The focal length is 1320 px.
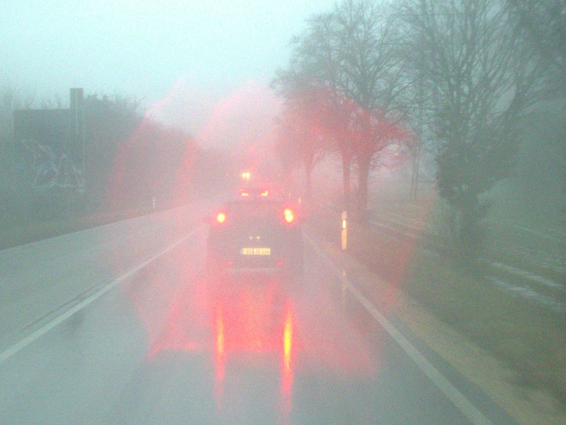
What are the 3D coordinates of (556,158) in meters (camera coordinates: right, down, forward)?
(4.78, -0.94, 23.23)

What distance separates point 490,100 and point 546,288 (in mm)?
11224

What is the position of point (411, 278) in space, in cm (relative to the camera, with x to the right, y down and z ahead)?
(222, 113, 2296)

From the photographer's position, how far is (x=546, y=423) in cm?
903

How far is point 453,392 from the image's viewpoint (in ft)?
33.5

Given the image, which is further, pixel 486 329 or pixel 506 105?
pixel 506 105

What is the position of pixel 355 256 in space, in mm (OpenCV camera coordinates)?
(1863, 1113, 33964)

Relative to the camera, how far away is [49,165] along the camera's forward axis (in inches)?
2331

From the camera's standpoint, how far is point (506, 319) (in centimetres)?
1617

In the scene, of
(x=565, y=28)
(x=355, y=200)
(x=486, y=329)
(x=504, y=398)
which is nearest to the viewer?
(x=504, y=398)

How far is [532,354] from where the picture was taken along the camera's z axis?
12324 millimetres

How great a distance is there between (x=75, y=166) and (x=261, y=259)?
39.0 meters

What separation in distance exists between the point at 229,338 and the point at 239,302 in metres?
0.59

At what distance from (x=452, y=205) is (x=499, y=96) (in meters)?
3.16

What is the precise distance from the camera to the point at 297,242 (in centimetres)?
2136

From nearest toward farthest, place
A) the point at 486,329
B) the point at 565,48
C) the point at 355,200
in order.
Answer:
the point at 486,329, the point at 565,48, the point at 355,200

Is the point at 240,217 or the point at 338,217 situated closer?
the point at 240,217

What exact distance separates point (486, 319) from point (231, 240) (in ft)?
21.5

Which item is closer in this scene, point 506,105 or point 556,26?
point 556,26

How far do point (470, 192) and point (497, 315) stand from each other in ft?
64.0

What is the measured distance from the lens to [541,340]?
44.1 feet

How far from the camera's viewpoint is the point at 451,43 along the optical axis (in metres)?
33.4

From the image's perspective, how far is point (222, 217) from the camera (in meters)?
21.4
